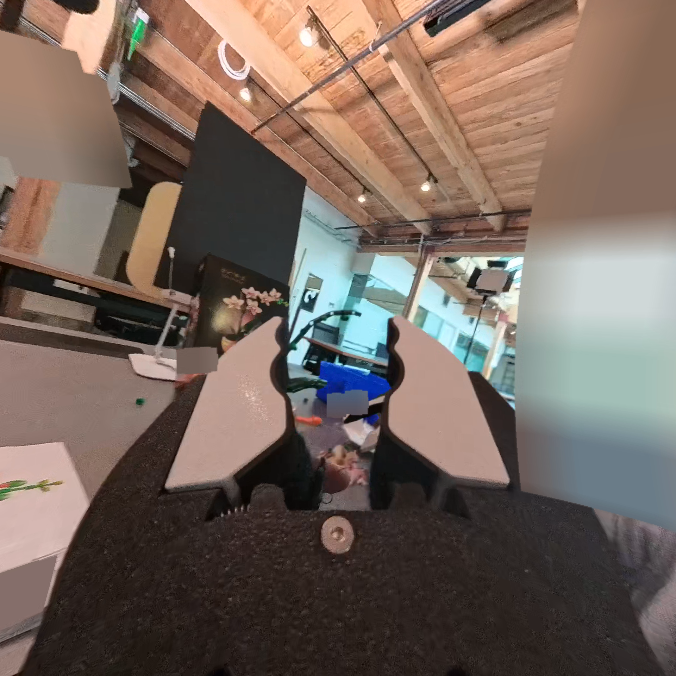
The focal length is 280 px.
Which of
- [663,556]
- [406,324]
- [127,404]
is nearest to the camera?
[406,324]

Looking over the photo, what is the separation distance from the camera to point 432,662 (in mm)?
37

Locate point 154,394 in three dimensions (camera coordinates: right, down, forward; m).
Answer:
(-0.293, 0.091, 0.453)

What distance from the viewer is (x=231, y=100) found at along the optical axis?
377.8 cm

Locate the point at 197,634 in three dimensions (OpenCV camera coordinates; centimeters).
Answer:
(-2.0, 4.1, 4.0)

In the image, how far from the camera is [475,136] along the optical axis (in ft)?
10.379

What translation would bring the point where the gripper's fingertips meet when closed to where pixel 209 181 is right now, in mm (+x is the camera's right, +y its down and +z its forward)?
(-280, -332, 472)

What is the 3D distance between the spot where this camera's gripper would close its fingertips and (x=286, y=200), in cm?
72.4

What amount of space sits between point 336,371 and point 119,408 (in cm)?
47.9

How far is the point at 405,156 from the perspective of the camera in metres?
3.832

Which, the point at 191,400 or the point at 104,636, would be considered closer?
the point at 104,636

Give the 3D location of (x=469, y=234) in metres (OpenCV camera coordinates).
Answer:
(2.190, -1.721, 4.724)

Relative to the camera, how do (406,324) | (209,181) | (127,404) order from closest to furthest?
(406,324)
(127,404)
(209,181)

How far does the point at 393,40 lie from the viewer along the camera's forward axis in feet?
7.485

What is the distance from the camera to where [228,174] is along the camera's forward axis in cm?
64.8

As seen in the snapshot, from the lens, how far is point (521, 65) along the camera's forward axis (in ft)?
7.714

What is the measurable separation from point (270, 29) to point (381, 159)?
189.6 cm

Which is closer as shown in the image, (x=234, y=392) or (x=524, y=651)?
(x=524, y=651)

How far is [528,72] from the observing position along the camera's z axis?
93.85 inches

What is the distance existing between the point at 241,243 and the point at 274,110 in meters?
4.258

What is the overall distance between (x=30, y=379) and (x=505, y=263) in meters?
2.800

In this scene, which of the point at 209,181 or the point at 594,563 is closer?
the point at 594,563

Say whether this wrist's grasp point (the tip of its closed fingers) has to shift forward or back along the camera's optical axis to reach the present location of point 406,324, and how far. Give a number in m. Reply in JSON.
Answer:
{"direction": "back", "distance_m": 0.027}

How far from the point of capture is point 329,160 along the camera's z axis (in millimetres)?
4470

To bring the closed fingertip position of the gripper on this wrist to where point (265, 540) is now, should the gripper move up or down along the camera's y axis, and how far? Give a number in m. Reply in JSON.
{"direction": "down", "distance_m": 0.044}

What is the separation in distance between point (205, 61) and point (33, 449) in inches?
187.46

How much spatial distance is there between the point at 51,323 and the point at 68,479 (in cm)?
388.6
